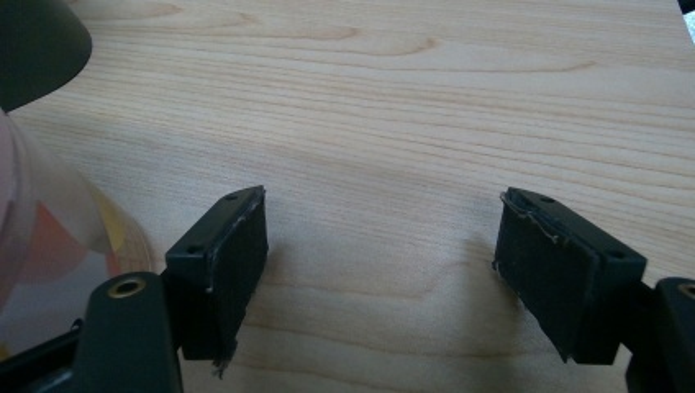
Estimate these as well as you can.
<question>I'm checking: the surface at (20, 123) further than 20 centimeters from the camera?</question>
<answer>No.</answer>
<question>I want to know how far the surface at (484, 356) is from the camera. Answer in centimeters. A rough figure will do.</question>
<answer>Around 9 centimeters.</answer>
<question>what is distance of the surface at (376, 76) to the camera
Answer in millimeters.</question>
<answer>Approximately 140 millimeters.</answer>
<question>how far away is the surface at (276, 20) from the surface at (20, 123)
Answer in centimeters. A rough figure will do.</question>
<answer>About 11 centimeters.</answer>
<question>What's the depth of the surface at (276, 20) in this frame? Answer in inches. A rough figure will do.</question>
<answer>It's 6 inches away.</answer>
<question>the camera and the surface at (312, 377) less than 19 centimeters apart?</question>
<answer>Yes.</answer>
